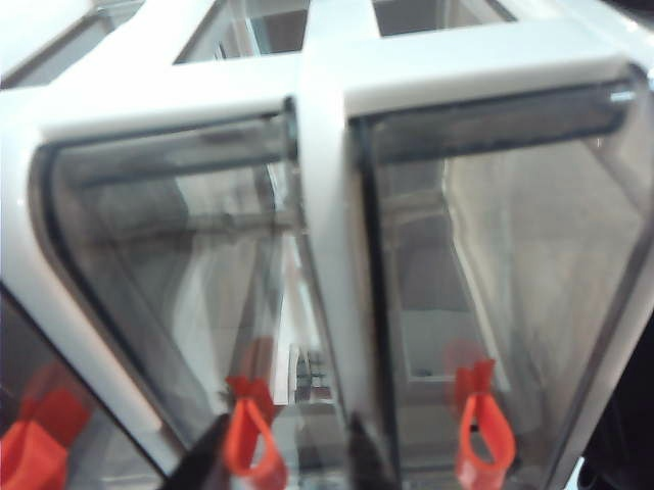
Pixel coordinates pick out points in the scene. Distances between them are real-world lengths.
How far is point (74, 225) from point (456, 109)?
0.215ft

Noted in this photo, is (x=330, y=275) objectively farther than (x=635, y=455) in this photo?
No

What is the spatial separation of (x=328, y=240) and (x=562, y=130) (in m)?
0.039

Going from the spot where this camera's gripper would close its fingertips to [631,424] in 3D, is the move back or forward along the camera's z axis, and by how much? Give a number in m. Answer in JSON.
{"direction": "forward", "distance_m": 0.030}

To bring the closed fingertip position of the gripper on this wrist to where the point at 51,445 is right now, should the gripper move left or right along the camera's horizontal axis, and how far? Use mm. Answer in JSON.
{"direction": "left", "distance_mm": 53}

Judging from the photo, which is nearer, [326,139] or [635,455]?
[326,139]

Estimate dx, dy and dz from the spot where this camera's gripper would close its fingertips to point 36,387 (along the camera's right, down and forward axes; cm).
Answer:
(-5.2, -0.9, 0.0)

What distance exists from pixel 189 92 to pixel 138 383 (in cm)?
6.0

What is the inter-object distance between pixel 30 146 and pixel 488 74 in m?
0.070

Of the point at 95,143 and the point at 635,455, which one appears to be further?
the point at 635,455

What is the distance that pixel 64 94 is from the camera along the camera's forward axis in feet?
0.260

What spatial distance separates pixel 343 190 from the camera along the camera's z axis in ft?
0.233

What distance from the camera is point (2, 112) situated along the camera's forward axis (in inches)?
3.04

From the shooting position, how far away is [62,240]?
0.254ft

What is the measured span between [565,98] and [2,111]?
90 mm

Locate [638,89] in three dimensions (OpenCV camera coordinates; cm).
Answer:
(4.4, -2.3, 6.8)

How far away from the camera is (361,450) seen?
84 millimetres

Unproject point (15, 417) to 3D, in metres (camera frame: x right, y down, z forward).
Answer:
(-0.069, 0.037, 0.100)

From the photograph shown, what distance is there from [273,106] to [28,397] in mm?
80

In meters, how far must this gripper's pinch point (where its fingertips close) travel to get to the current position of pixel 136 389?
0.033

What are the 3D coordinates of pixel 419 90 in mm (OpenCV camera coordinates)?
(12, -23, 68)

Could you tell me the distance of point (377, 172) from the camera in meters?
0.072

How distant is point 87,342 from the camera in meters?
0.085

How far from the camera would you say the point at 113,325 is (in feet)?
0.292

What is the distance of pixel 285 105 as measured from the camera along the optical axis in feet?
0.231
